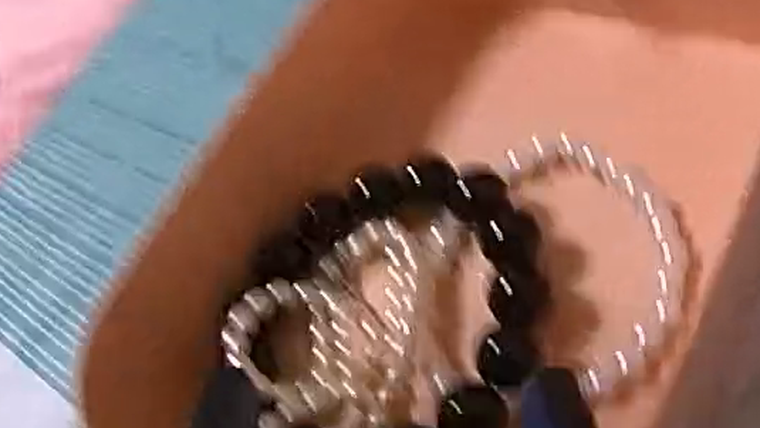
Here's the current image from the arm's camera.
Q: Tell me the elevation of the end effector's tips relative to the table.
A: 0.068 m
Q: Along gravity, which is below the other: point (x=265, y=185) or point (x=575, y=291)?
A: point (x=575, y=291)
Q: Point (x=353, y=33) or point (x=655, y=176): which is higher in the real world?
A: point (x=353, y=33)
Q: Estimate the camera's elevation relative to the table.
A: 0.183 m
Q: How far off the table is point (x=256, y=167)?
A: 0.031 m
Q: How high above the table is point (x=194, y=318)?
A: 0.021 m
